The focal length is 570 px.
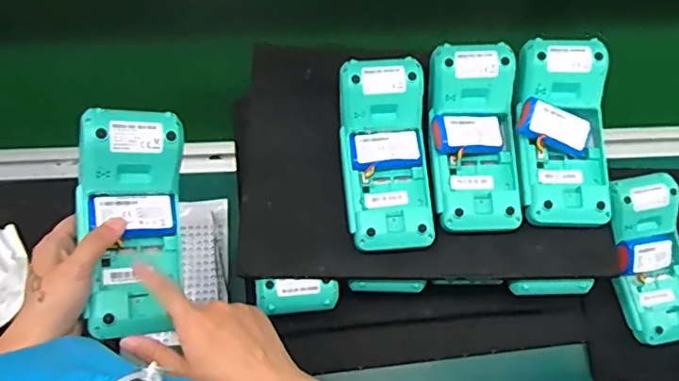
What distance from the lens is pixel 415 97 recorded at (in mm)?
530

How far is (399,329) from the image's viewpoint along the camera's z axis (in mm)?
623

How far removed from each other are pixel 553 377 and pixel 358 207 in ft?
0.969

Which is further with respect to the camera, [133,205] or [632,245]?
[632,245]

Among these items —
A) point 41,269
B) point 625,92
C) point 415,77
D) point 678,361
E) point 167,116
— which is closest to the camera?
point 41,269

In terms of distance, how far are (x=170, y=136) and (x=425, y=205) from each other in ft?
0.770

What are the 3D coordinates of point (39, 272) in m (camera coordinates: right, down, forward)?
(-0.218, 0.059, 0.413)

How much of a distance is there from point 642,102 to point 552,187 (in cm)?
30.8

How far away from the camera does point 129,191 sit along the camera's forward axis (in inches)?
18.19

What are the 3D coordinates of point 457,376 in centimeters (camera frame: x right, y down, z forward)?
(12.7, 20.0, 61.1)

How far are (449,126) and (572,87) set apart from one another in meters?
0.125

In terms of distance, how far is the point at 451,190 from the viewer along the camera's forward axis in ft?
1.734

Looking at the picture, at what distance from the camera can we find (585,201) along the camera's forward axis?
0.511 meters

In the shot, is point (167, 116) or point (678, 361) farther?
point (678, 361)

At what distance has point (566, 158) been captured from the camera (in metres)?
0.545

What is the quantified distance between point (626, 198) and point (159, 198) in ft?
1.561

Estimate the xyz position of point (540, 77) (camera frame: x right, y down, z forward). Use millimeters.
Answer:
(190, -106, 537)

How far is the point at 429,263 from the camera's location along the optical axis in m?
0.529

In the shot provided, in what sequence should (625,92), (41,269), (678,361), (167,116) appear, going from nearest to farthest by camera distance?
(41,269)
(167,116)
(678,361)
(625,92)

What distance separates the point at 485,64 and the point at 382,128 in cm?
11.2

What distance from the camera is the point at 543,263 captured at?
1.716 ft

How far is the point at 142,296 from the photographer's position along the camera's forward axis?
45.2cm

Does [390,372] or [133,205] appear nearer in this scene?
[133,205]
